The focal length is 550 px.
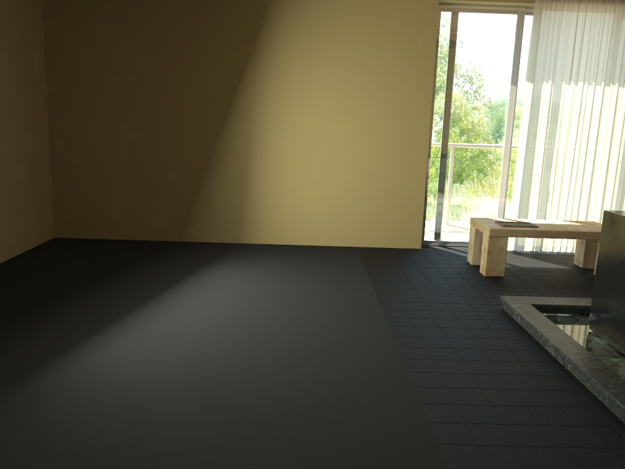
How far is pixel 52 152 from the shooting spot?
5.20 metres

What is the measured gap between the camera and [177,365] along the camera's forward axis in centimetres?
273

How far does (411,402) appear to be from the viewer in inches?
96.8

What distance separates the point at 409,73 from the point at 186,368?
3.55 meters

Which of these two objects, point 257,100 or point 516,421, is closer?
point 516,421

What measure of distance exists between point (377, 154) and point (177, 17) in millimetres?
2213

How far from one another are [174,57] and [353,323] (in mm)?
3121

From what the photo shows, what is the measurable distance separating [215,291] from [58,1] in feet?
10.3

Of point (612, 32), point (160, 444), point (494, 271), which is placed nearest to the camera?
point (160, 444)

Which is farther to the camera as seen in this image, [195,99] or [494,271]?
[195,99]

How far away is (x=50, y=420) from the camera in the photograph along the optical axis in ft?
7.25

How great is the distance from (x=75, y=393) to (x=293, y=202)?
3.19 meters

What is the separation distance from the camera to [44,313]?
11.0 feet

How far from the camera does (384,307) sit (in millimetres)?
3690

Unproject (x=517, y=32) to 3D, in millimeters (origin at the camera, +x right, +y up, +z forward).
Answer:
(1933, 1910, 5204)

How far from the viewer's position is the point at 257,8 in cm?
497

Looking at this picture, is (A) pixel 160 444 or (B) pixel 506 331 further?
(B) pixel 506 331

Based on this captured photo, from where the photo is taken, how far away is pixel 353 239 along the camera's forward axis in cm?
542

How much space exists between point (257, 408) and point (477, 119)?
399cm

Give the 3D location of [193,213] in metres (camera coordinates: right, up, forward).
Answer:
(-1.15, 0.21, 5.34)

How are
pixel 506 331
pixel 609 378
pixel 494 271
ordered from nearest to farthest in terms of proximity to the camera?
pixel 609 378 < pixel 506 331 < pixel 494 271

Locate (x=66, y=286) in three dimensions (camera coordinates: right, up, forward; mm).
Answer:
(-1727, -368, 3884)

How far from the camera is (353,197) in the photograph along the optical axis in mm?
5333
